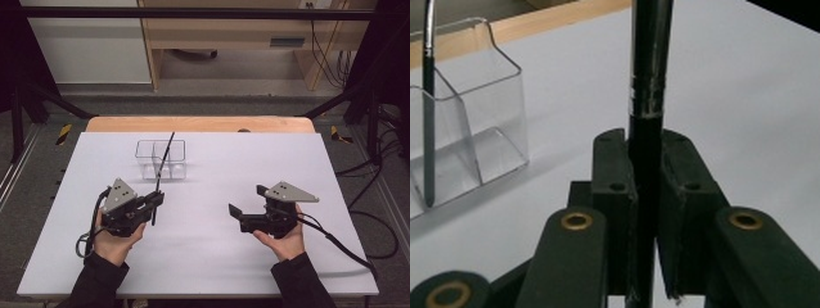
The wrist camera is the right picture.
[request] please estimate depth for the point at column 440, row 73
[inches] A rough figure will do.
[reply] 10 inches
[request] Which of the thin brush seen at column 428, row 104 and the dark makeup brush seen at column 646, row 60 is at the front, depth-wise?
[reply] the dark makeup brush
[request] Between the point at column 613, row 99 and the point at column 812, row 257, which is at greater depth?
[reply] the point at column 613, row 99
[request] What's the front-to-back distance from the point at column 442, row 32 to the point at column 683, row 92, relative to the camera? [inches] A rough figure will do.
[reply] 6 inches
[request] Is the point at column 782, row 217 less than 20 inches out from the lens? Write 1 for yes and 0 for no.
[reply] 1
[request] I'd like the distance from the camera to the point at column 759, row 205. [inches] A rough figure will do.
[reply] 12 inches
[request] How far off is the dark makeup brush seen at column 646, row 60 from the thin brush seen at column 428, row 104? [inches] A rough figure will do.
[reply] 7 inches
